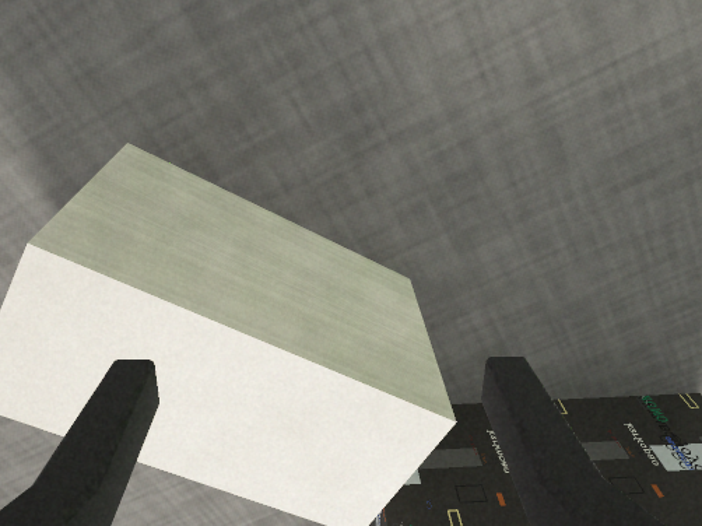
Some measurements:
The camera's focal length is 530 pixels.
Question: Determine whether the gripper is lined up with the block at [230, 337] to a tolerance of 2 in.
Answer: Yes.

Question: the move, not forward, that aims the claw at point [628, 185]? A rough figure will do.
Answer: Right: 5 in; up: 0 in.

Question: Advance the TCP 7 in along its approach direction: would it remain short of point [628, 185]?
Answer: No.

